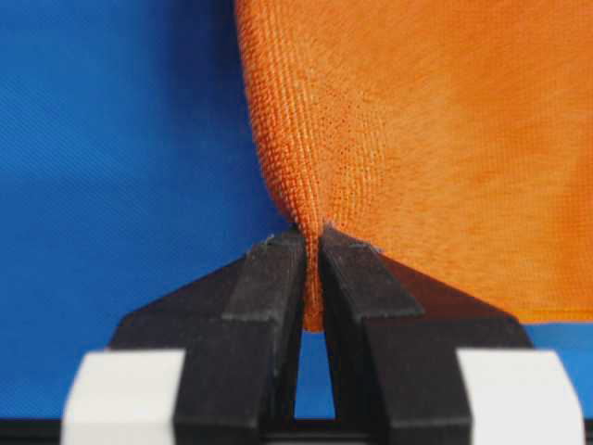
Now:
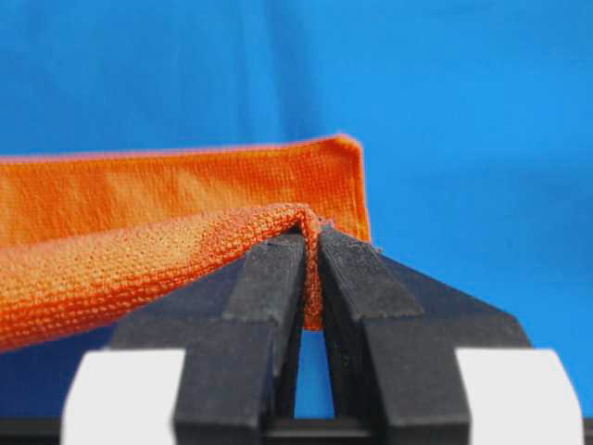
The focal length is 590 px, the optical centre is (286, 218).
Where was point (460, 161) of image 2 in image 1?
out of view
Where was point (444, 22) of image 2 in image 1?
out of view
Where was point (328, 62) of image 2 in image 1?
out of view
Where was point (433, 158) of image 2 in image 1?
out of view
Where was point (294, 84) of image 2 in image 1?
out of view
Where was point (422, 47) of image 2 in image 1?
out of view
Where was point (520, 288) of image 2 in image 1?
out of view
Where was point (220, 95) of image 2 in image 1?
out of view
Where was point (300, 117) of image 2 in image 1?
out of view
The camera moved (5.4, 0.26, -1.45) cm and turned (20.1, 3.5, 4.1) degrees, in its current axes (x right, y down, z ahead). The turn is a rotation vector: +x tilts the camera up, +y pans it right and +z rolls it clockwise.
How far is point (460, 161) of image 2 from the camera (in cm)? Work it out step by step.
In image 1: out of view, so can't triangulate
Depth ≈ 26.4 cm
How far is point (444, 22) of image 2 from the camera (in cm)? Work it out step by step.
In image 1: out of view, so can't triangulate
Depth ≈ 28.9 cm
